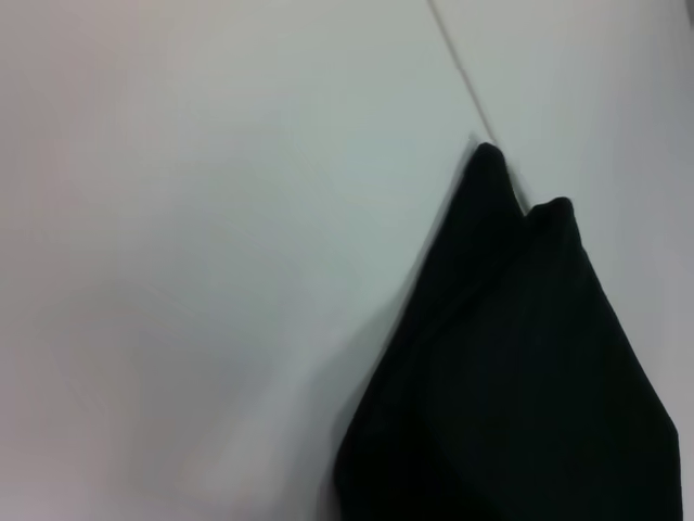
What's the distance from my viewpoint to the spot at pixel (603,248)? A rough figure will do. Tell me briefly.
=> Roughly 404 mm from the viewpoint.
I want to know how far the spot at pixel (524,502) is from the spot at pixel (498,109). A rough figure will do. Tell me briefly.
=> ~175 mm
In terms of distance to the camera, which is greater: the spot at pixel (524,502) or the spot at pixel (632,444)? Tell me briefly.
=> The spot at pixel (632,444), by depth.
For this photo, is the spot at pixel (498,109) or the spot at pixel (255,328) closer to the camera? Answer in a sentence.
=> The spot at pixel (255,328) is closer.
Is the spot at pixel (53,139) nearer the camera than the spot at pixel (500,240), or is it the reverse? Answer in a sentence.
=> I'd say the spot at pixel (53,139).
